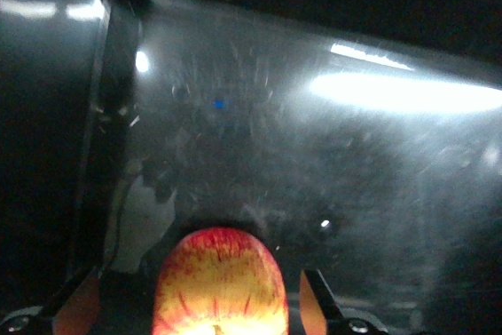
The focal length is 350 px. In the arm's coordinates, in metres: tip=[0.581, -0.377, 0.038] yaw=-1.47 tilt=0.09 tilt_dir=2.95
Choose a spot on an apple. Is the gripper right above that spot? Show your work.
Apple: at (221, 313)
Where the gripper would land: (199, 287)
Error right in the image ≈ 0.011 m
Error up in the image ≈ -0.001 m
Image right, in the arm's axes = (cos(yaw), sin(yaw)) = (cos(-1.47), sin(-1.47)) = (0.101, -0.995)
Image up, in the arm's axes = (-sin(yaw), cos(yaw)) = (0.995, 0.101)
Move = error right · image right + error up · image up = 0.011 · (0.101, -0.995) + (-0.001) · (0.995, 0.101) = (0.000, -0.011) m
Goal = tip + move = (0.581, -0.377) + (0.000, -0.011) = (0.581, -0.388) m
Distance to move = √(0.000² + (-0.011)²) = 0.011 m
Lined up (within 0.02 m)? 0.011 < 0.02, so yes
